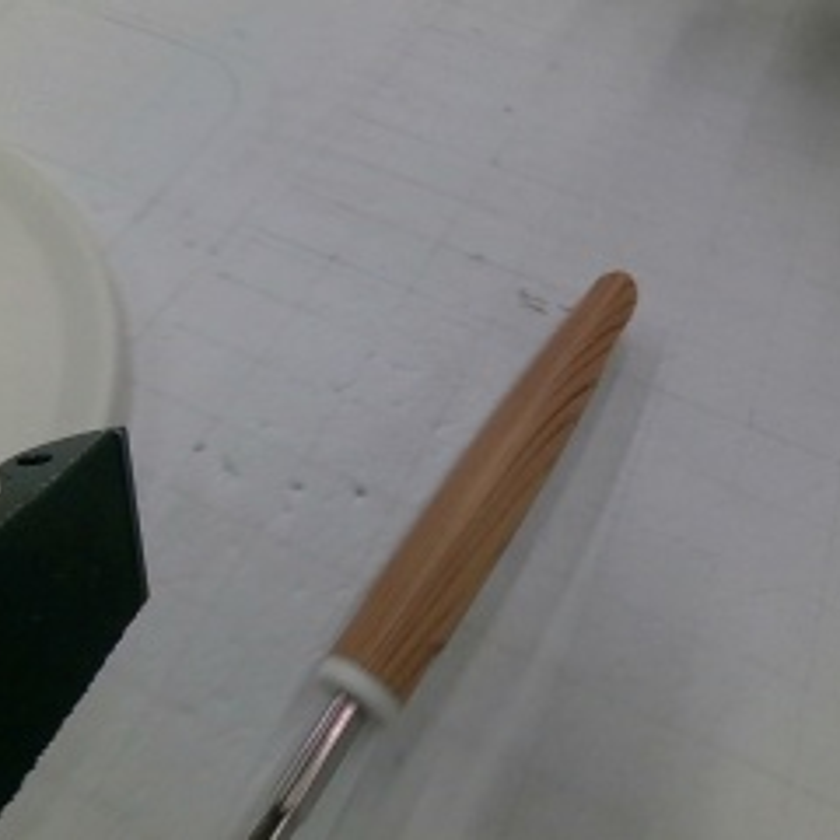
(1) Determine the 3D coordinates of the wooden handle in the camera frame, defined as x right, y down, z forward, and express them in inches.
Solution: (0.0, 1.2, 5.6)
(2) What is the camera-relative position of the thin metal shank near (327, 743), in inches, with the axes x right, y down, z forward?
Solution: (-0.8, 2.4, 5.7)
